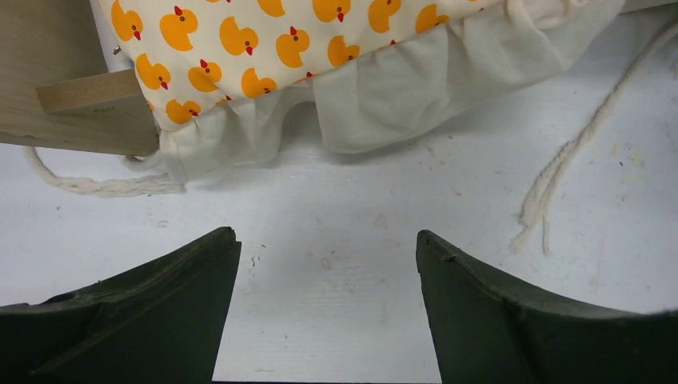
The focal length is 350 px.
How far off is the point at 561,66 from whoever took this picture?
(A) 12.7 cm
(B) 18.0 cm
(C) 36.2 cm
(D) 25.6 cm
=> B
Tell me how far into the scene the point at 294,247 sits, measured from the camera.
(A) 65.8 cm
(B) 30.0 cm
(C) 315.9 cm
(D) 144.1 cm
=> B
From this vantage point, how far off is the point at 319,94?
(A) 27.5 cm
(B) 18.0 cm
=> B
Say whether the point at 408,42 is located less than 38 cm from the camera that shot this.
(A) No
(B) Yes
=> B
